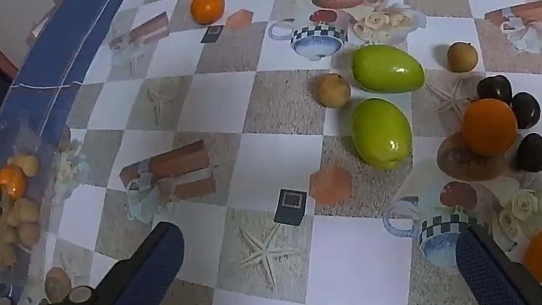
Prompt: Edge to edge, how wide is the tan round fruit at pixel (331, 90)? Answer in m. Round it.
Response: 0.03 m

Prompt: Find the depth of the orange at pixel (488, 125).
[A] 0.20 m [B] 0.10 m [C] 0.05 m [D] 0.03 m
Response: A

Prompt: nearer the camera? the counter at pixel (257, 297) or the small tangerine at pixel (207, 6)
[A] the counter [B] the small tangerine
Response: A

